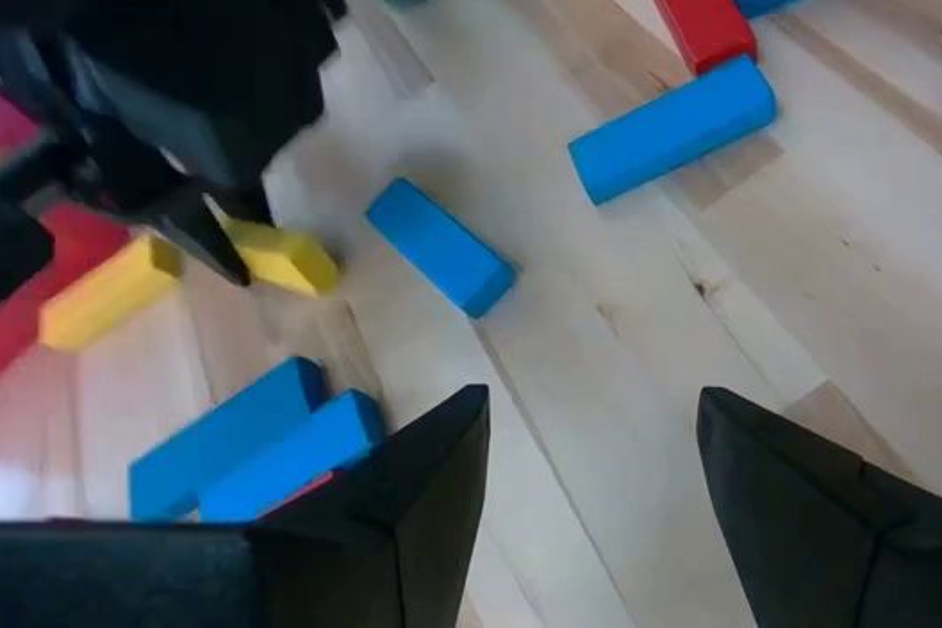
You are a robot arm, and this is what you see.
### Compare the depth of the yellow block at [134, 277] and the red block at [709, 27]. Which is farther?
The yellow block.

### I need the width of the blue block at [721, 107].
Around 0.026 m.

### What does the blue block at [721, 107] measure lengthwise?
Around 0.074 m.

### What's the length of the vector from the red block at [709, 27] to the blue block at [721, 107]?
Around 0.040 m.

